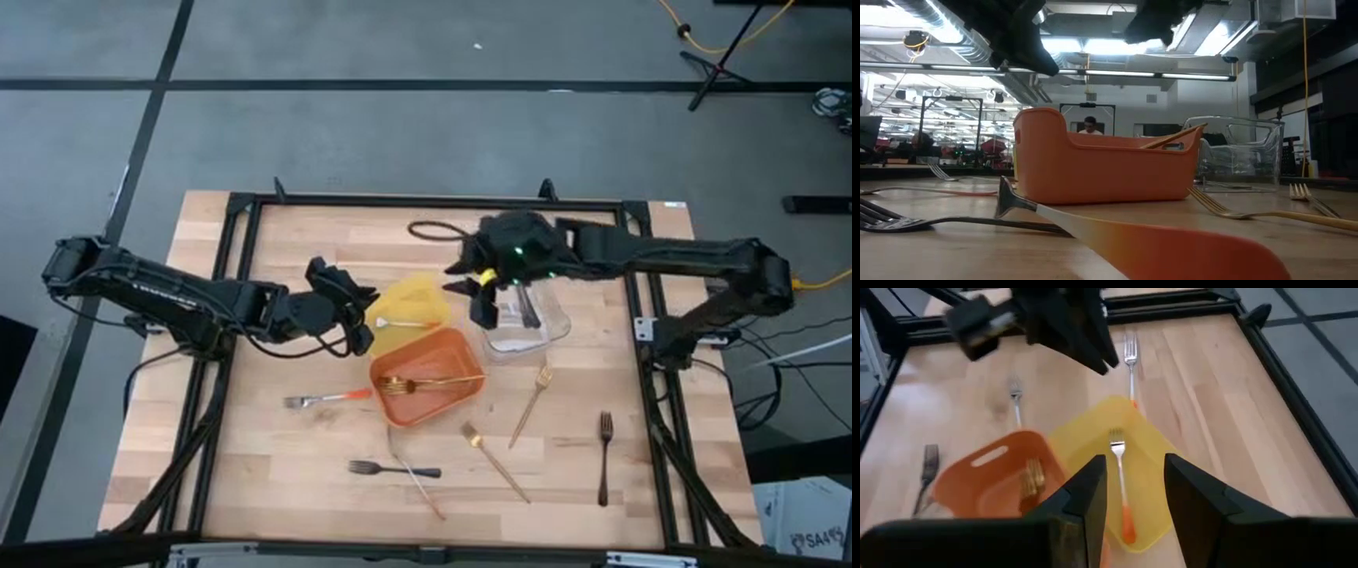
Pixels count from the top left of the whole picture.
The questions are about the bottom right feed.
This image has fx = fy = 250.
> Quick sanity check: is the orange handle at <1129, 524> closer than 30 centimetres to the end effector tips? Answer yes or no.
Yes.
